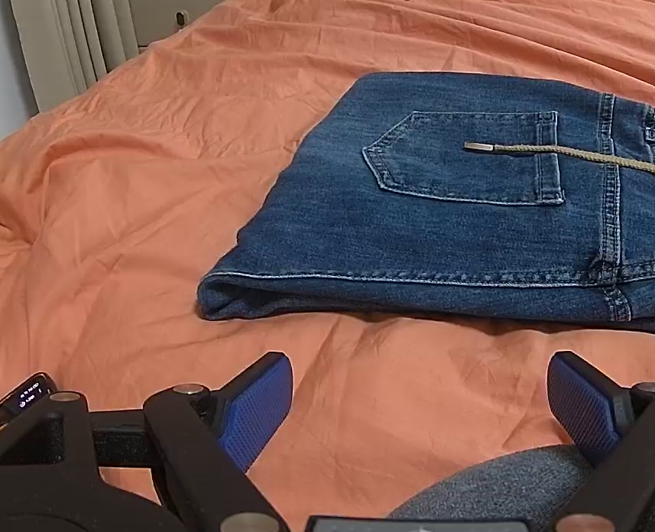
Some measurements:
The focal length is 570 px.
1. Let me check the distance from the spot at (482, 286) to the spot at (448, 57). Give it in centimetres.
33.6 centimetres
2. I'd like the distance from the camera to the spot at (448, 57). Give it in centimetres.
54.5 centimetres
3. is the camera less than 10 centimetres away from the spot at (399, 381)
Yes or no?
no
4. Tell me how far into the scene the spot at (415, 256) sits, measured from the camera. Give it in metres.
0.316 metres
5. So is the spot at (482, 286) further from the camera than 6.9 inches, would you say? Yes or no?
yes
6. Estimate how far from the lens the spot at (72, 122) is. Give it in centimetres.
47.7 centimetres
